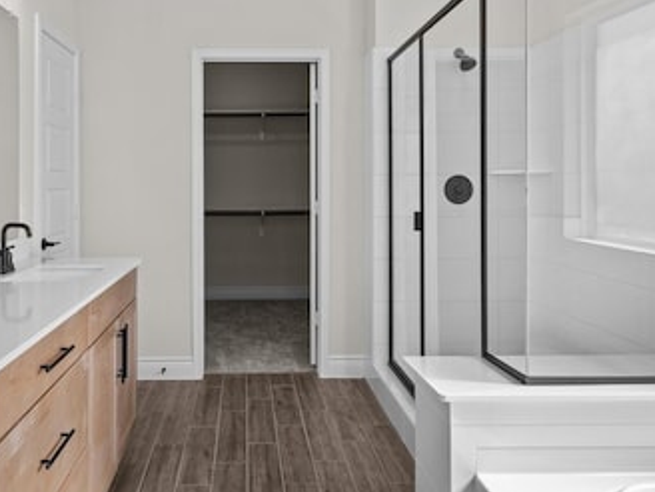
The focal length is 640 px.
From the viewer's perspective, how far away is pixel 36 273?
8.85ft

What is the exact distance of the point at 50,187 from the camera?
10.7 feet

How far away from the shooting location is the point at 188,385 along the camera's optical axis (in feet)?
12.8

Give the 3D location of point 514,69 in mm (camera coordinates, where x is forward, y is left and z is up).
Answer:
(2068, -588, 567)

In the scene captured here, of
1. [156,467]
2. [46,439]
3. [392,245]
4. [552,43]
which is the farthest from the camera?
[392,245]

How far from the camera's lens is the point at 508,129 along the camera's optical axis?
214 centimetres

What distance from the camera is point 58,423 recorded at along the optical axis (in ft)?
5.80

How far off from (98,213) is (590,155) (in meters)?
2.80

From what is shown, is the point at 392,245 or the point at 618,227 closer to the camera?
the point at 618,227

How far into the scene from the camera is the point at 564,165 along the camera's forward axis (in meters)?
2.22

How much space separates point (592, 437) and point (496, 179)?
2.68ft

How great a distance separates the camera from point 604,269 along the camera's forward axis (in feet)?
8.25

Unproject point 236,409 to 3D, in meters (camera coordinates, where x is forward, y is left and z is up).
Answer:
(3.52, 0.50, -0.87)

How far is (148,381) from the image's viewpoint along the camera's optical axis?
3.97m

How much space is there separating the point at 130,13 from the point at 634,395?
333 cm

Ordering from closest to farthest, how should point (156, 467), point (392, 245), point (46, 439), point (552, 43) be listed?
point (46, 439)
point (552, 43)
point (156, 467)
point (392, 245)

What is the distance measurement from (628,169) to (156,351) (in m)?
2.82

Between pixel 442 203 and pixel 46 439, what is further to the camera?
pixel 442 203

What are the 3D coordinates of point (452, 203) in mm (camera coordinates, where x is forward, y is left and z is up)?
(2929, -547, 200)

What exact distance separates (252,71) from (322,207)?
8.76ft

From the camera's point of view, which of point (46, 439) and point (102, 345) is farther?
point (102, 345)

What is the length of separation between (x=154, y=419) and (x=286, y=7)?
2.52m

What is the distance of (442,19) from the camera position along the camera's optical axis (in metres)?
2.76
